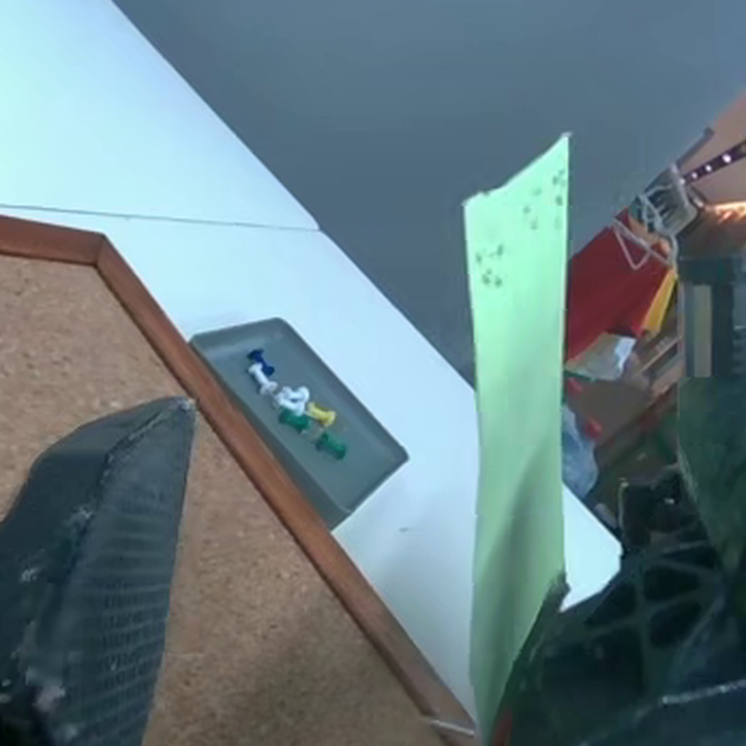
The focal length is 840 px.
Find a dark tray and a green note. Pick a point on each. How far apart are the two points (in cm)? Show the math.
Dark tray: at (335, 487), depth ≈ 33.6 cm
Green note: at (515, 224), depth ≈ 10.1 cm
Difference across the image ≈ 7.8 cm
Depth difference = 33.6 - 10.1 = 23.5 cm
Distance = sqrt(difference across the image^2 + depth difference^2) = sqrt(7.8^2 + 23.5^2) = 24.8 cm
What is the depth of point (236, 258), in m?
0.46
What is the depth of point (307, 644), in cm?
23.2
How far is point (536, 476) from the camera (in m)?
0.11
